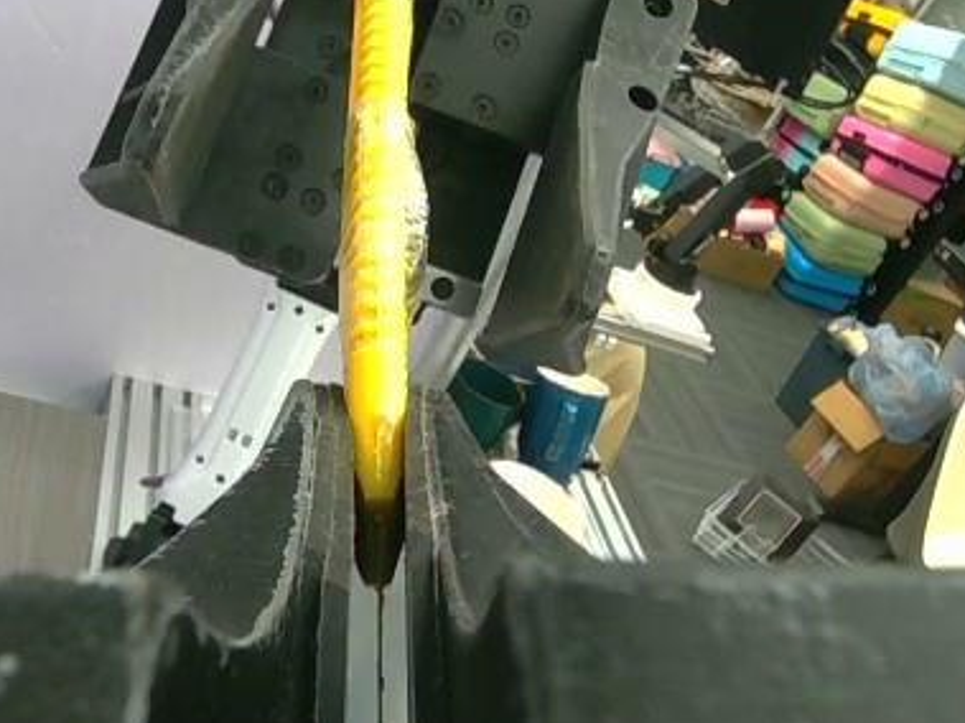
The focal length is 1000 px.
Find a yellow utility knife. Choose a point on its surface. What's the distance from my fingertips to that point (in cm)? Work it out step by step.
Where the fingertips would meet: at (374, 397), depth ≈ 14.9 cm
Yellow utility knife: at (380, 141), depth ≈ 15.6 cm
Forward = object depth - fingertip depth = 15.6 - 14.9 = 0.7 cm
Right of the fingertips ≈ 0.1 cm
Down from the fingertips ≈ -3.9 cm
Distance = √(forward² + right² + down²) = √(0.7² + 0.1² + (-3.9)²) = 4.0 cm
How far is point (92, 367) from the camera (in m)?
0.94
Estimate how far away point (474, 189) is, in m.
0.26
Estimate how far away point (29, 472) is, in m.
0.83
